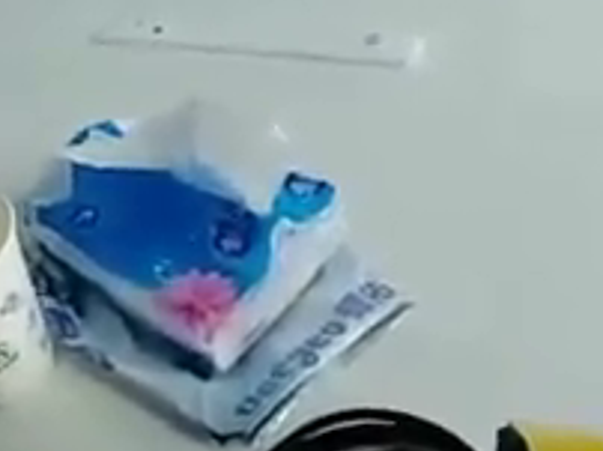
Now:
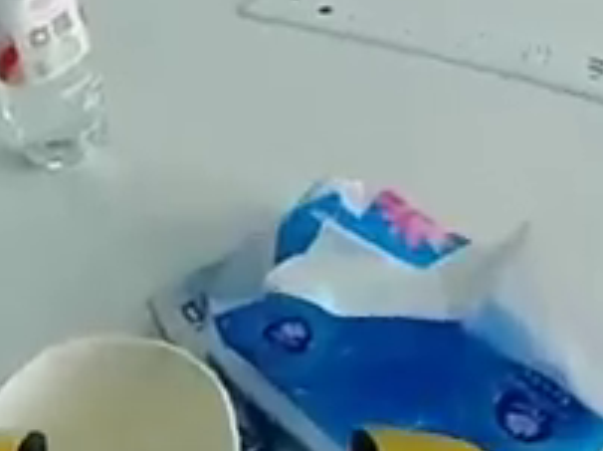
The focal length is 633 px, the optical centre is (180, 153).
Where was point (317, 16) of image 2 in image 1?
[151, 35]
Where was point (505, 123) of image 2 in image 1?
[287, 89]
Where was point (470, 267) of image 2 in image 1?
[162, 127]
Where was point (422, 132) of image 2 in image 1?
[218, 103]
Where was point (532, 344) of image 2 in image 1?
[221, 180]
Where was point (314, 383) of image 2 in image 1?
[98, 242]
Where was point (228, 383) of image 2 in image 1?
[51, 260]
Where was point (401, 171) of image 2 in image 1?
hidden
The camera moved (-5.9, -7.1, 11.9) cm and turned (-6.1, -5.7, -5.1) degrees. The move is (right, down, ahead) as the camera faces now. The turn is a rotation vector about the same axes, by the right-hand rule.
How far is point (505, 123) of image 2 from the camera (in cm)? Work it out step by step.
Same point in image 1: (287, 89)
Lens distortion: too large to triangulate
Depth by eye: about 33.9 cm
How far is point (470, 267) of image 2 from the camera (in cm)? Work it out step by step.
Same point in image 1: (162, 127)
Lens distortion: too large to triangulate
Depth by eye: about 16.8 cm
